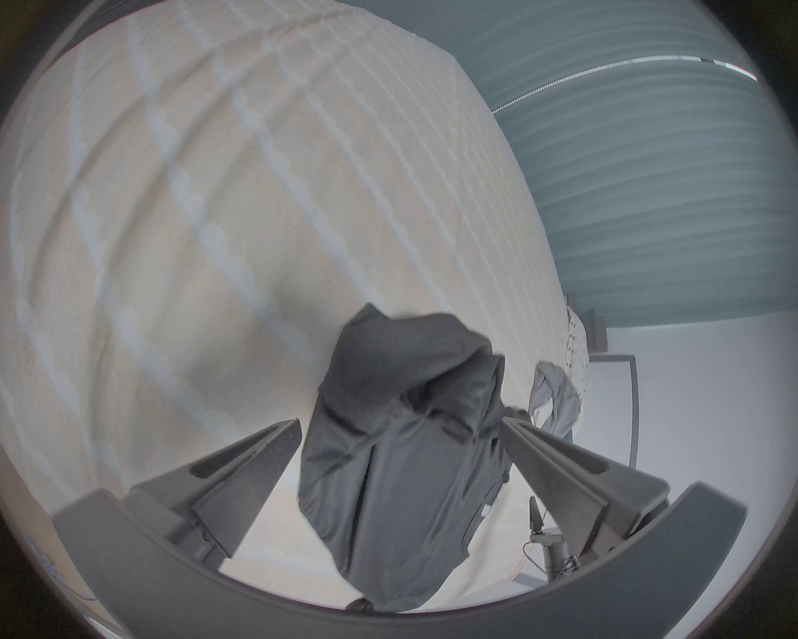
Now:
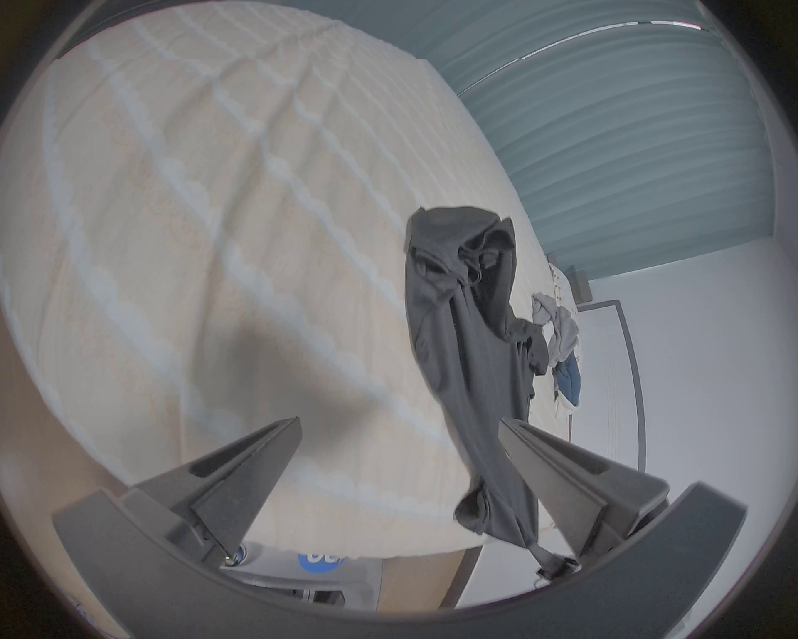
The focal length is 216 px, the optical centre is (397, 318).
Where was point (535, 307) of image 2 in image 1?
[536, 382]
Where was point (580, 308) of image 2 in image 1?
[593, 359]
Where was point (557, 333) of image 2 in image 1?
[555, 414]
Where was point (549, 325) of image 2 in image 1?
[547, 404]
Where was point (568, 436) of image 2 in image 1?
hidden
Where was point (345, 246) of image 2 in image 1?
[222, 429]
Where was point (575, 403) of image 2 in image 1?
hidden
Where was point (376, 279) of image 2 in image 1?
hidden
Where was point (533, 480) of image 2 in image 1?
on the gripper
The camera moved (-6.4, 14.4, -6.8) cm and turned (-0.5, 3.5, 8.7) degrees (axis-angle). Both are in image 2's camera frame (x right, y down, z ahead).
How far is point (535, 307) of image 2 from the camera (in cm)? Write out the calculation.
Same point in image 1: (536, 382)
Lens distortion: too large to triangulate
Depth ≈ 60.2 cm
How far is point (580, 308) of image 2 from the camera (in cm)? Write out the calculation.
Same point in image 1: (593, 359)
Lens distortion: too large to triangulate
Depth ≈ 133.6 cm
